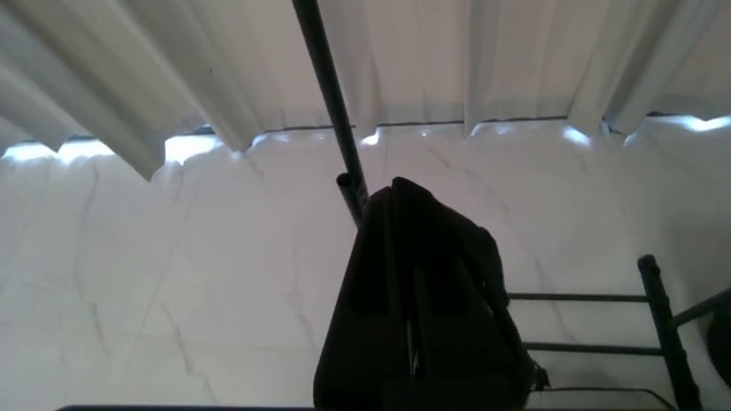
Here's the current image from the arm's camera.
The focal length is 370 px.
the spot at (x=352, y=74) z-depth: 130 centimetres
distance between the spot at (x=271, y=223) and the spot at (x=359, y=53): 69 centimetres
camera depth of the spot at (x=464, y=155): 142 centimetres
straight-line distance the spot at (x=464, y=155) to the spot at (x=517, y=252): 43 centimetres
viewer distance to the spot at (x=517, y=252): 119 centimetres
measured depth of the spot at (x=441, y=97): 141 centimetres
